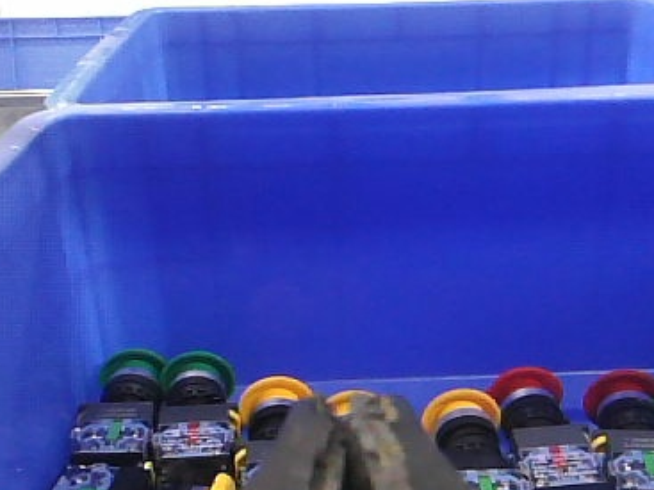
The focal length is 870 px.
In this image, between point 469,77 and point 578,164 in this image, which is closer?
point 578,164

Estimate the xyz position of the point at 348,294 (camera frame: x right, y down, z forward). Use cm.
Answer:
(1.1, 2.6, 46.1)

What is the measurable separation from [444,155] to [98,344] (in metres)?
0.20

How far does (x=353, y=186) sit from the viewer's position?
0.44 meters

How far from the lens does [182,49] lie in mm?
730

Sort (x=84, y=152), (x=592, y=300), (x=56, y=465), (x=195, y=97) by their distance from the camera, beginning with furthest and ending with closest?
1. (x=195, y=97)
2. (x=592, y=300)
3. (x=84, y=152)
4. (x=56, y=465)

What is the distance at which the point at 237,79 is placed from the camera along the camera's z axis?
74.2 cm

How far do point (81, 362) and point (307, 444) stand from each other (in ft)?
1.17

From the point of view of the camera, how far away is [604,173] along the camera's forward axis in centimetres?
43.7

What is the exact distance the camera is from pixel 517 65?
0.75 m

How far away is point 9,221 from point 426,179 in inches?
7.71

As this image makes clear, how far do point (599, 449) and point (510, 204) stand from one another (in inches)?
4.99

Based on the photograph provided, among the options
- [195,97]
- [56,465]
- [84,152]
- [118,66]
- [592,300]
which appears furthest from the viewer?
[195,97]

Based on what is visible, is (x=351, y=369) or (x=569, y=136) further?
(x=351, y=369)

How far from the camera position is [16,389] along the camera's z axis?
349 mm

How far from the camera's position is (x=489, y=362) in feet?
1.58

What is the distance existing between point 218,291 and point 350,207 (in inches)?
3.27

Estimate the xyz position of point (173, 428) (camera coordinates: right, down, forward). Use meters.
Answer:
(-0.071, 0.085, 0.403)

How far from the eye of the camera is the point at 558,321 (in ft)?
1.55

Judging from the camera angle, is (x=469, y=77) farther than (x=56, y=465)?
Yes

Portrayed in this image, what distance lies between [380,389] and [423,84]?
35.6 cm

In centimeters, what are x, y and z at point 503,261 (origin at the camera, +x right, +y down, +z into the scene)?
(9.2, 0.8, 45.5)

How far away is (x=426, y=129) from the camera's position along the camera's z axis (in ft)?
1.39
